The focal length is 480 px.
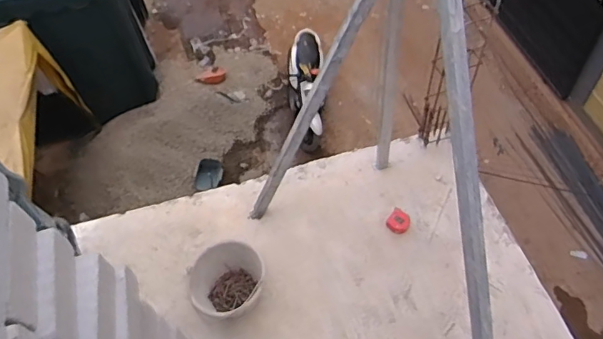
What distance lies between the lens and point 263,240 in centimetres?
178.4

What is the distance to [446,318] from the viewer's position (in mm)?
1547

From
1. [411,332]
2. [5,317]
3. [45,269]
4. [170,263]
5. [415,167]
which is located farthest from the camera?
[415,167]

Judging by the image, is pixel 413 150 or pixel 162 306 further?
pixel 413 150

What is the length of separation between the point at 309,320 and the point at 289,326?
2.74 inches

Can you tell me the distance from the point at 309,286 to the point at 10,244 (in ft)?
3.508

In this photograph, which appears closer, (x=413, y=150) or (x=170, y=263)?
(x=170, y=263)

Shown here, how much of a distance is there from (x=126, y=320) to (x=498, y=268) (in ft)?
4.133

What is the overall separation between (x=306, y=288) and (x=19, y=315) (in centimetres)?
106.2

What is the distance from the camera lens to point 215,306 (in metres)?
1.624

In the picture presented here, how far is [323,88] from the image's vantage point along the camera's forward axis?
1399 mm

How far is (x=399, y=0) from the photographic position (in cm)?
128.1

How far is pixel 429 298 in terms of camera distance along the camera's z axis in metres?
1.593

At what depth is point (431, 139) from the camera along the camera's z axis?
2.007 meters

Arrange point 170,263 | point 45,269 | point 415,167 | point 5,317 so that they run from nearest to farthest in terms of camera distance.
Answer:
point 5,317 → point 45,269 → point 170,263 → point 415,167

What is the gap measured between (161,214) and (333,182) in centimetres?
68.5

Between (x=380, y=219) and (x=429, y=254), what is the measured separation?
21.9 centimetres

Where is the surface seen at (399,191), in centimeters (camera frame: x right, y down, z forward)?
(38.4, 8.7, 190.1)

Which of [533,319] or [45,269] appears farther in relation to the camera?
[533,319]

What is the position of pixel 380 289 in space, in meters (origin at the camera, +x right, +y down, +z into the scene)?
(0.267, 0.404, 1.635)

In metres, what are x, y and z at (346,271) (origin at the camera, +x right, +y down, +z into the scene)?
(0.156, 0.354, 1.685)

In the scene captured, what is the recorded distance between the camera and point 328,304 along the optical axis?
1.614 metres

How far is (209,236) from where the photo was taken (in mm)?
1780
